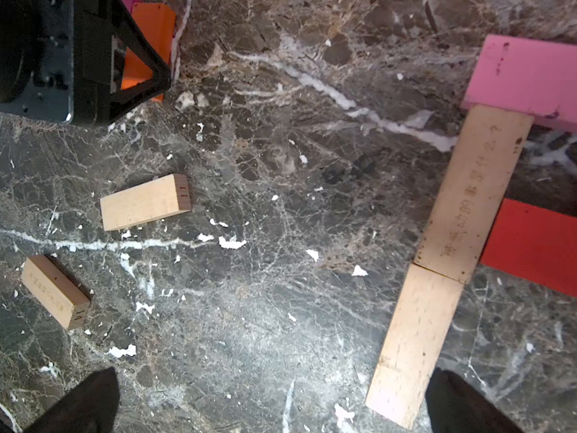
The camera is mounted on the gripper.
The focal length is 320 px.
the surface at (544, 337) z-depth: 0.16 m
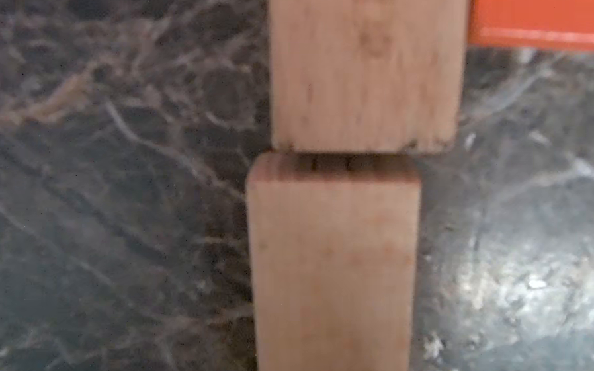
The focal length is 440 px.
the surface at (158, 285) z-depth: 0.09 m
